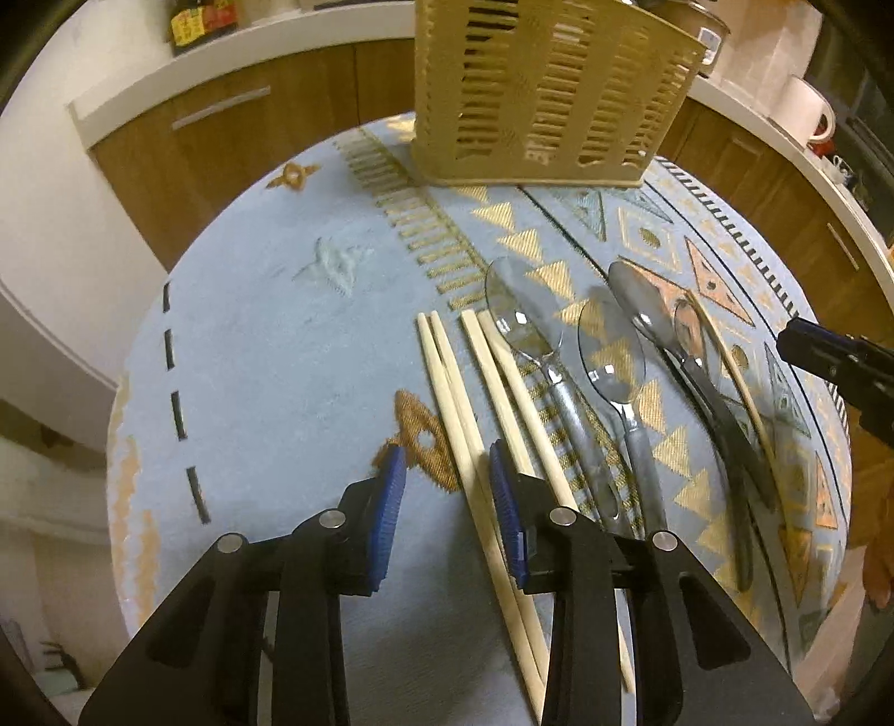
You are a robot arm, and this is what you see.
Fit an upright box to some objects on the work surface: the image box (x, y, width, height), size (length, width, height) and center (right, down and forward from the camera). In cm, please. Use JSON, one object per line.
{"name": "dark gray spoon", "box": [608, 261, 170, 250], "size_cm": [19.2, 2.7, 1.7], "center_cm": [14.6, 2.2, 13.7]}

